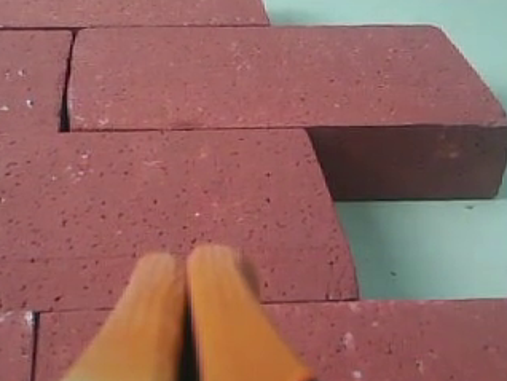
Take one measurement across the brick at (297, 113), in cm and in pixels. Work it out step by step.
Actual size ≈ 23.0 cm
Edge pixels: (71, 116), (503, 111)
Apparent size = √((503 − 71)² + (116 − 111)²) = 432 px
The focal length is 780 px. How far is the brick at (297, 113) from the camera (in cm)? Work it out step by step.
Depth = focal length × actual size ÷ apparent size = 780 × 23.0 ÷ 432 = 41.5 cm
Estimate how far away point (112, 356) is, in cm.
8.5
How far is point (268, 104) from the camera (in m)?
0.42
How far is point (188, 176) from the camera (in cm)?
36.7
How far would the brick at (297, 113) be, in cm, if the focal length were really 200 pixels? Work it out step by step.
Depth = focal length × actual size ÷ apparent size = 200 × 23.0 ÷ 432 = 10.6 cm
